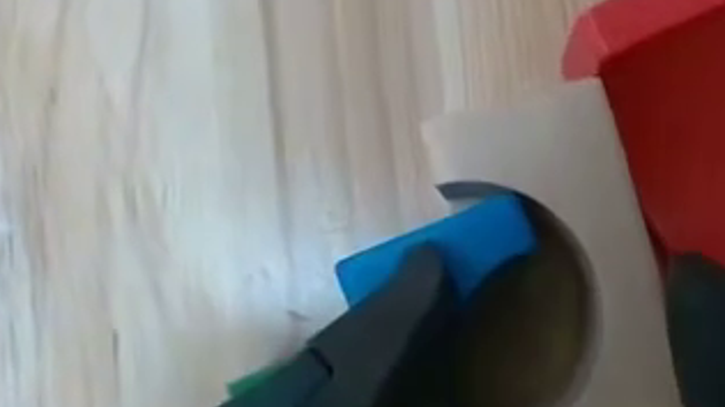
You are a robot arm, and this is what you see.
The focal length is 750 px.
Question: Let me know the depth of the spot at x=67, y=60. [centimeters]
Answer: About 13.3 centimetres.

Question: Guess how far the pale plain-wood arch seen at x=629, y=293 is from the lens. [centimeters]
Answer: About 9.2 centimetres.

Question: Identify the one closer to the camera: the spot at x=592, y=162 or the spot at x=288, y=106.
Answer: The spot at x=592, y=162.

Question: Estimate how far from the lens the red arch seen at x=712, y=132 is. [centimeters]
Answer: About 9.9 centimetres.

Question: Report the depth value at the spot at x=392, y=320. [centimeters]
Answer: About 8.3 centimetres.

